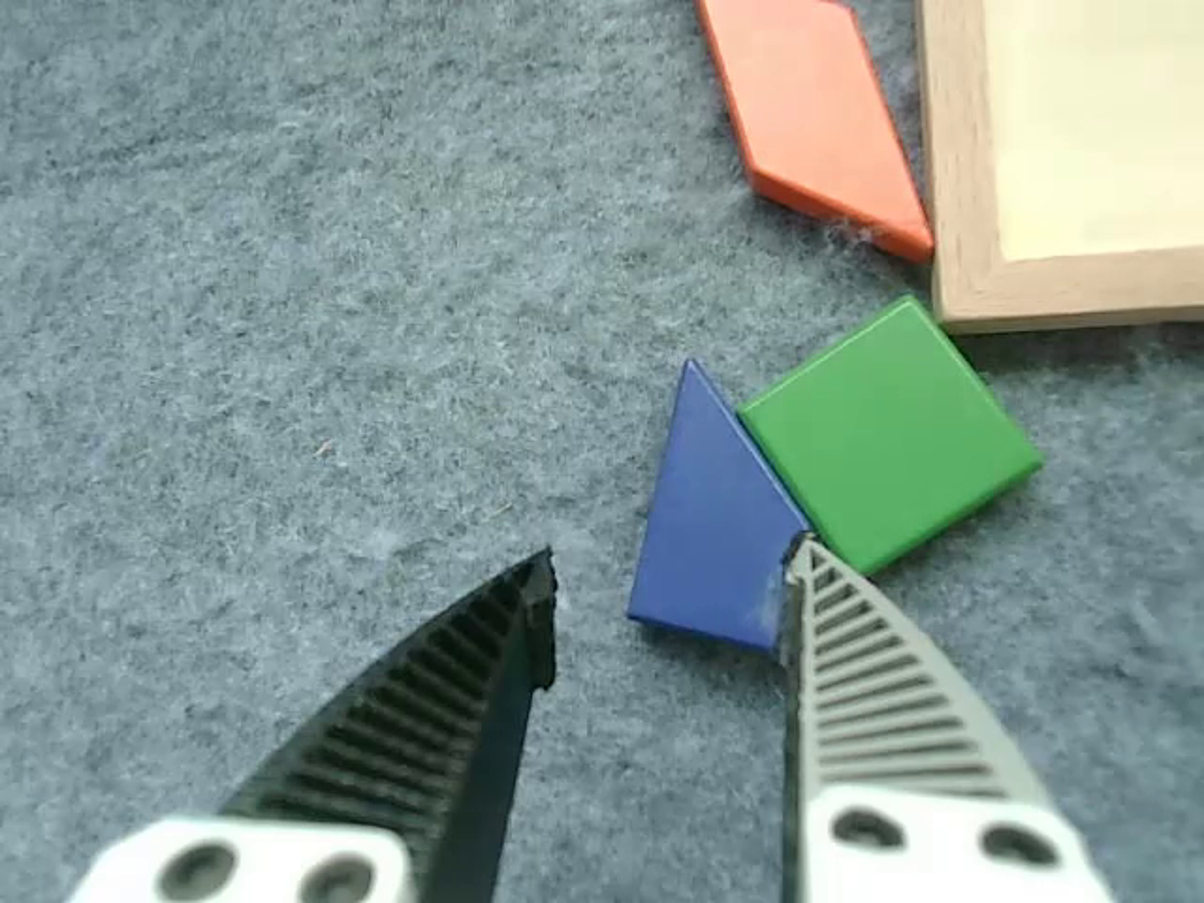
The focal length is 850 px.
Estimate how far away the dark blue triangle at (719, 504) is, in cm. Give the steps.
Physical size ≈ 2.6 cm
Edge pixels: (655, 489), (809, 525)
Size in the image = √((809 - 655)² + (525 - 489)²) = 158 px
Distance from the camera = focal length · physical size / size in the image = 850 · 2.6 / 158 = 14.0 cm
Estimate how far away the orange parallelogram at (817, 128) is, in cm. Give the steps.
Physical size ≈ 2.6 cm
Edge pixels: (741, 155), (887, 104)
Size in the image = √((887 - 741)² + (155 - 104)²) = 155 px
Distance from the camera = focal length · physical size / size in the image = 850 · 2.6 / 155 = 14.3 cm
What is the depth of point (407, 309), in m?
0.174
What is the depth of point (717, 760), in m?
0.145
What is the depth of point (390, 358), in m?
0.173
